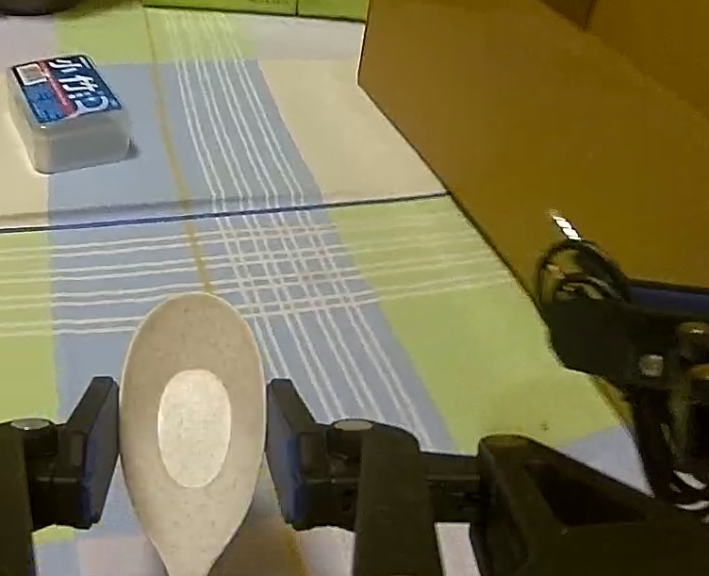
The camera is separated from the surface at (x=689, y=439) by 15.4 cm.
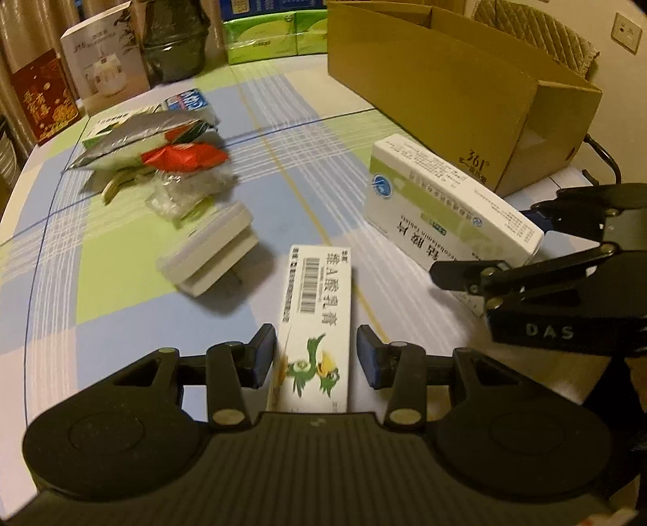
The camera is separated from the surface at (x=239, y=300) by 19.4 cm.
